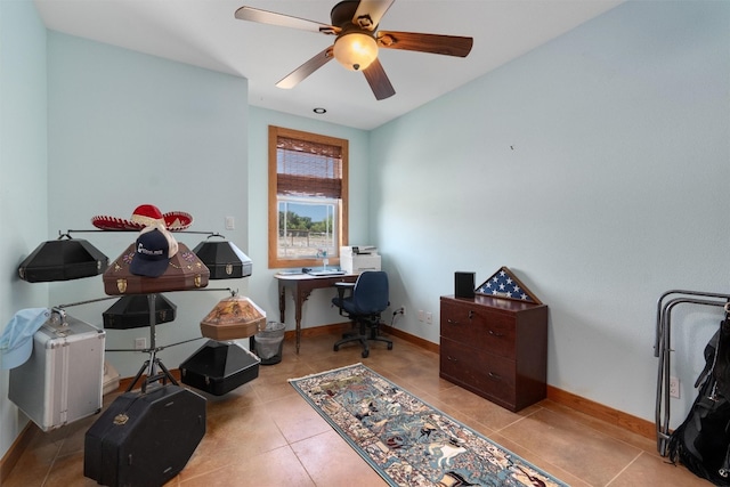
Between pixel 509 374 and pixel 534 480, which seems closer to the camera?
pixel 534 480

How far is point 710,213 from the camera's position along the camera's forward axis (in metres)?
1.82

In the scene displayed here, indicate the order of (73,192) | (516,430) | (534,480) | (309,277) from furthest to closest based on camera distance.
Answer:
1. (309,277)
2. (73,192)
3. (516,430)
4. (534,480)

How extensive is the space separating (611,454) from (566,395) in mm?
576

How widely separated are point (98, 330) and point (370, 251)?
290cm

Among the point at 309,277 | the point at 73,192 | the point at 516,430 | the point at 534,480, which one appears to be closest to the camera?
the point at 534,480

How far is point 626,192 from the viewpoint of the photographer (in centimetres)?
213

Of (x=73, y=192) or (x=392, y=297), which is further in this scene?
(x=392, y=297)

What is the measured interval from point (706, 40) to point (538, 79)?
37.6 inches

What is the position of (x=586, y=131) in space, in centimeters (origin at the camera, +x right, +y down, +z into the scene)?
(158, -80, 233)

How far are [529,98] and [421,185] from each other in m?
1.40

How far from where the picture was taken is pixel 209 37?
249 cm

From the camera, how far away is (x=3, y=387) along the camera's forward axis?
1743mm

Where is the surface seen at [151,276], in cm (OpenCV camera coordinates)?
(-118, 18, 180)

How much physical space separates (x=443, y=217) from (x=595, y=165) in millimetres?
1474

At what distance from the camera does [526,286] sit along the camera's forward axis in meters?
2.71

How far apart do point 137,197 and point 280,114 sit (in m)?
1.93

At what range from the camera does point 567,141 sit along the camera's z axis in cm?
244

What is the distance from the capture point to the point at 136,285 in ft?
5.83

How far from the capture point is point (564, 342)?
8.10 feet

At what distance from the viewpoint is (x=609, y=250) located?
7.26 ft

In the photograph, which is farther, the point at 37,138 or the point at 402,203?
the point at 402,203

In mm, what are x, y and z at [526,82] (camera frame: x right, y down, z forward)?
(1332, -1328, 2691)
